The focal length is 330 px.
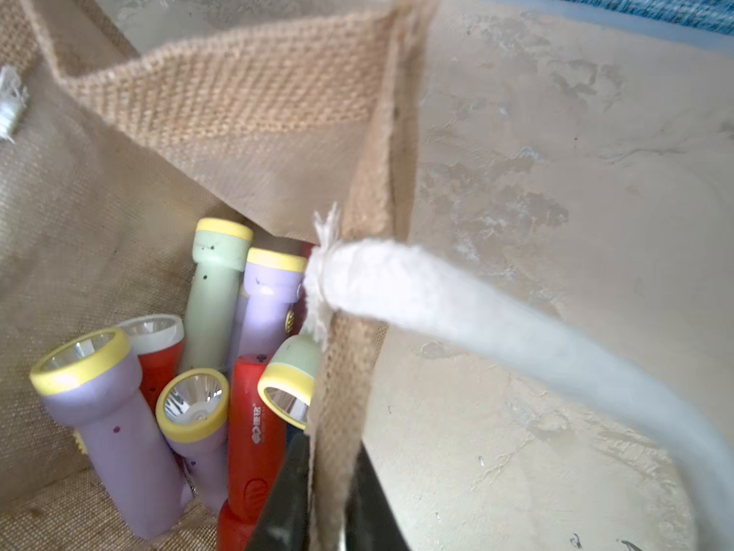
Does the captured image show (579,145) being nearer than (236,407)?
No

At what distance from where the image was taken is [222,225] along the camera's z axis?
0.755 feet

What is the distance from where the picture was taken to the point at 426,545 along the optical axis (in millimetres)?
266

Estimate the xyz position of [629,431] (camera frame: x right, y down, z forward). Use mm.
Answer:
(197, 111, 278)

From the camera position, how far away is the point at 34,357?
15.8 cm

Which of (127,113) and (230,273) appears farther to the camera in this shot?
(230,273)

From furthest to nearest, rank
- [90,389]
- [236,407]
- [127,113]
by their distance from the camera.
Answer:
[236,407]
[90,389]
[127,113]

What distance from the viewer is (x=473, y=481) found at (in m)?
0.274

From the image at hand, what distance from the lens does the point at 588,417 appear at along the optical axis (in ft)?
0.922

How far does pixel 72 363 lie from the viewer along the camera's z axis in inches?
5.88

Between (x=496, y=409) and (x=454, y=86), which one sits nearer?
(x=496, y=409)

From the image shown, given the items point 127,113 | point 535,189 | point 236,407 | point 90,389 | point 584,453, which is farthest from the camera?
point 535,189

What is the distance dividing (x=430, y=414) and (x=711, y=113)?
34.6 centimetres

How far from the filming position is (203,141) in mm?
81

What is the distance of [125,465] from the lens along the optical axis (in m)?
0.166

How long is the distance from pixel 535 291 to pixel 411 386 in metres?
0.130

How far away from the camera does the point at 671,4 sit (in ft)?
1.151

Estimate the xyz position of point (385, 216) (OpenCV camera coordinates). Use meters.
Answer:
(0.003, -0.011, 0.064)

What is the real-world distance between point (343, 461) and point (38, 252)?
0.582ft

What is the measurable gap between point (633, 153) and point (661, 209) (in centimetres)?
5.2

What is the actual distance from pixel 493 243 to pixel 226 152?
0.268 meters

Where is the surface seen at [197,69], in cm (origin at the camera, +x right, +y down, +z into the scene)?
(-3.5, -4.0, 6.4)

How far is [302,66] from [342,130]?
0.016m
